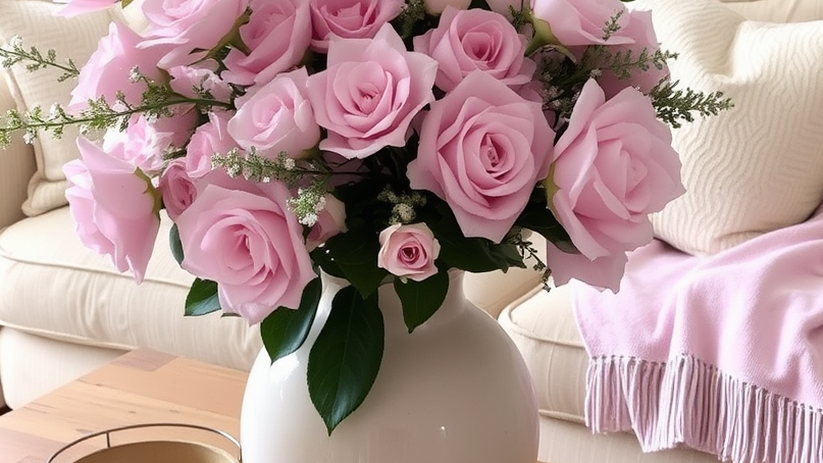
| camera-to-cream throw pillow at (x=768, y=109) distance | 9 ft. |
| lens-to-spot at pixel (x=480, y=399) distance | 6 ft. |
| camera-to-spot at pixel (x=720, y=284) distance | 9 ft. |
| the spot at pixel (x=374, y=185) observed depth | 6 ft. |
